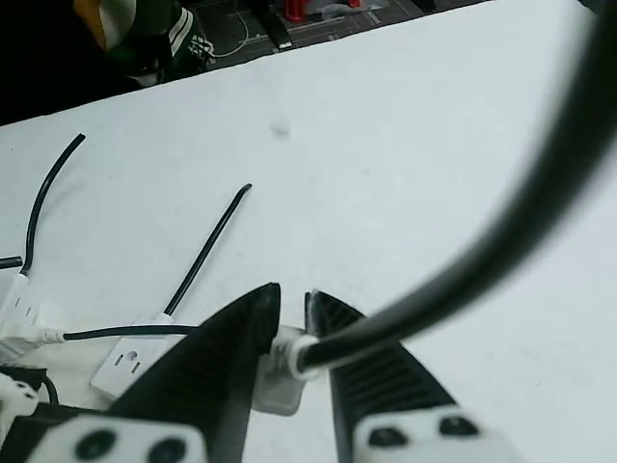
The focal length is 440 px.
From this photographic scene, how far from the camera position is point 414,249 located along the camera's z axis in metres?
0.299

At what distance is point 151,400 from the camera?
8.5 centimetres

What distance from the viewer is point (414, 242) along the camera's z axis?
0.990 ft

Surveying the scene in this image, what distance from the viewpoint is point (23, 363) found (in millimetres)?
275

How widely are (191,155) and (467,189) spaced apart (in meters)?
0.219

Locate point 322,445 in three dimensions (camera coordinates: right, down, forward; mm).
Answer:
(10, 119, 238)

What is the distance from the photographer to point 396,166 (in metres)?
0.340

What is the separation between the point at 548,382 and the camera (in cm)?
24.7

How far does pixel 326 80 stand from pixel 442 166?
0.454 ft

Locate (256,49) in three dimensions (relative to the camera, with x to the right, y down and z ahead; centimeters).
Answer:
(-10.1, -38.2, 95.5)

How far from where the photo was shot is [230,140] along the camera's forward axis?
14.52 inches

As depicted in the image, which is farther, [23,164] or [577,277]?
[23,164]

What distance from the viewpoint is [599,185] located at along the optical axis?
31.5 centimetres

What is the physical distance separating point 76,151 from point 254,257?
19.2 centimetres

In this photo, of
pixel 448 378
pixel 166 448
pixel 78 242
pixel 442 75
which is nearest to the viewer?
pixel 166 448

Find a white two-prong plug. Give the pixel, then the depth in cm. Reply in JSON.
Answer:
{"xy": [285, 355], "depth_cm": 11.9}

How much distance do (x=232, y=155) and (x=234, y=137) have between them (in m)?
0.020

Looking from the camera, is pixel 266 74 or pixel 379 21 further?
pixel 379 21
